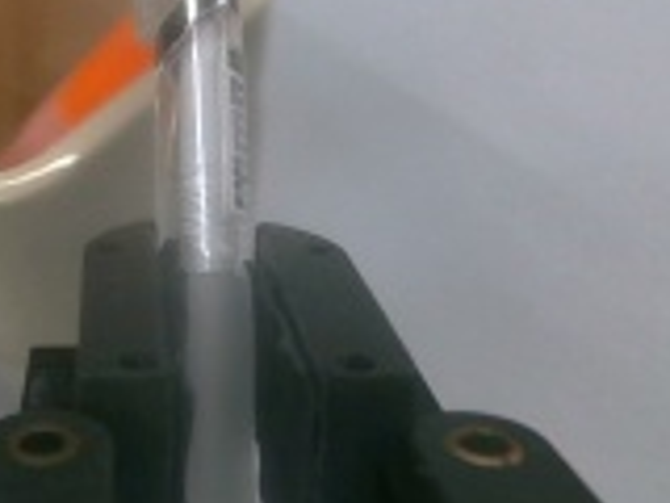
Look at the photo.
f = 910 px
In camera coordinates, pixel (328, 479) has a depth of 77 millimetres.
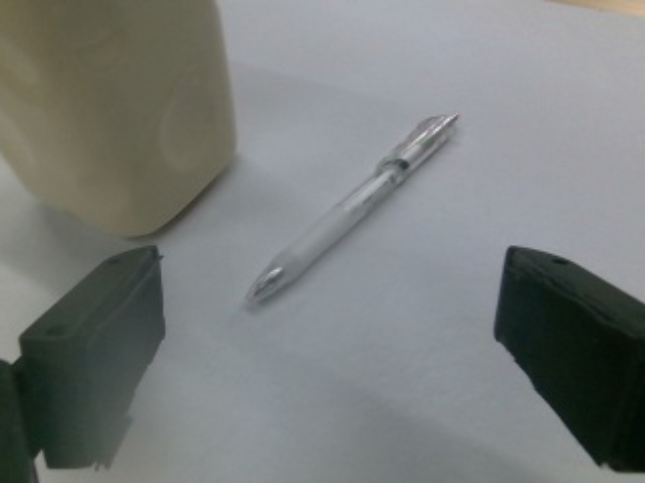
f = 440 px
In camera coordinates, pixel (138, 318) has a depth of 83 millimetres.
